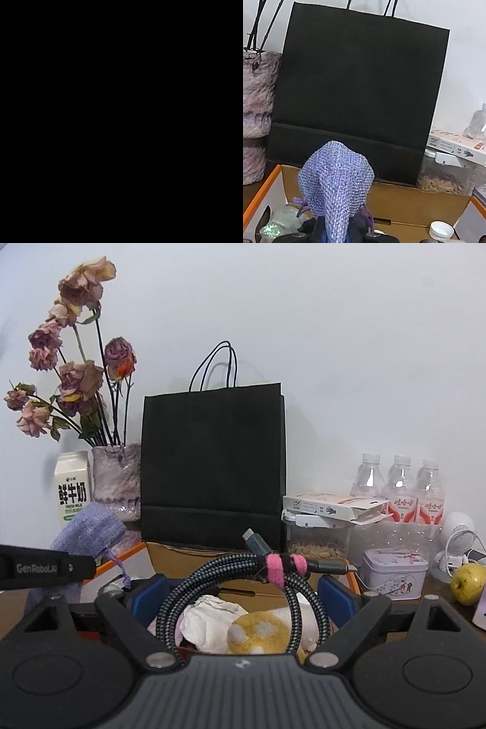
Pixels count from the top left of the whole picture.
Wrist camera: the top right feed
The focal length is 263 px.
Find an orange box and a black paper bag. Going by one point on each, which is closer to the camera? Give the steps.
Orange box: at (253, 209), depth ~ 27.4 cm
Black paper bag: at (359, 90), depth ~ 39.3 cm
Compare the depths: 27.4 < 39.3
Closer: orange box
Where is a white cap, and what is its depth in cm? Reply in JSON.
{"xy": [441, 229], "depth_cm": 39.5}
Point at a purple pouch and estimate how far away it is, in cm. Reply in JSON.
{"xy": [336, 185], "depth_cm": 14.4}
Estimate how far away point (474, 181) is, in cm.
48.6
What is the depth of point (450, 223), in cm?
41.7
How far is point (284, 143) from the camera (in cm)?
42.3
